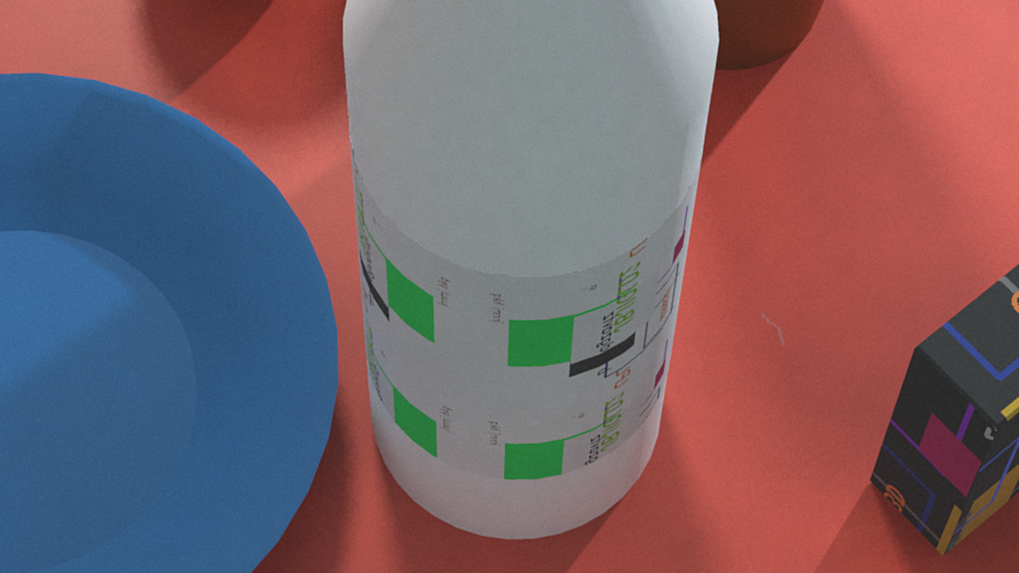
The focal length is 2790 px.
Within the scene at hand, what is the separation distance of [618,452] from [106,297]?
0.486 feet

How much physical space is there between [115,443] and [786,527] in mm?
174

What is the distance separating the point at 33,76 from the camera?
0.746 m

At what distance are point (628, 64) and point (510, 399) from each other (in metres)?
0.124

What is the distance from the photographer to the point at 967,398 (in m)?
0.644

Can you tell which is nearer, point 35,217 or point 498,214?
point 498,214

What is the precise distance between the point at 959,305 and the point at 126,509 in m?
0.226

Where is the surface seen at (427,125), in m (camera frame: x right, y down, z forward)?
(-0.016, -0.031, 0.544)

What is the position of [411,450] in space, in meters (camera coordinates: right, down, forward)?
(-0.024, 0.040, 0.689)

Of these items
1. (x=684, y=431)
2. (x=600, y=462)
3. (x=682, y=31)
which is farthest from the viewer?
(x=684, y=431)

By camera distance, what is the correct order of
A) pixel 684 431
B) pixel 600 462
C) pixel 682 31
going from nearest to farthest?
pixel 682 31, pixel 600 462, pixel 684 431

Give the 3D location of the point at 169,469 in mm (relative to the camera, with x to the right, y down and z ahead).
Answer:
(-87, 47, 717)

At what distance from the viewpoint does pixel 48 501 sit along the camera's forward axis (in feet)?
2.338

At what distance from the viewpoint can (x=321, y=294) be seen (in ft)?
2.357

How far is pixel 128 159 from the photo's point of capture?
2.442ft

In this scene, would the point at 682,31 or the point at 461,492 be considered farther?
the point at 461,492

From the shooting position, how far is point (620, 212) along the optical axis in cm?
56.5

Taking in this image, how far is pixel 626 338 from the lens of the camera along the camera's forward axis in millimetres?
624

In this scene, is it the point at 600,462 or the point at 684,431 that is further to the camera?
the point at 684,431

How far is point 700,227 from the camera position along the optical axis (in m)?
0.755

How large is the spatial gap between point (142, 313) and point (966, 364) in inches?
8.73

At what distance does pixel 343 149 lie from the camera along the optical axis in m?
0.764

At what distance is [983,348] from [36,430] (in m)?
0.244
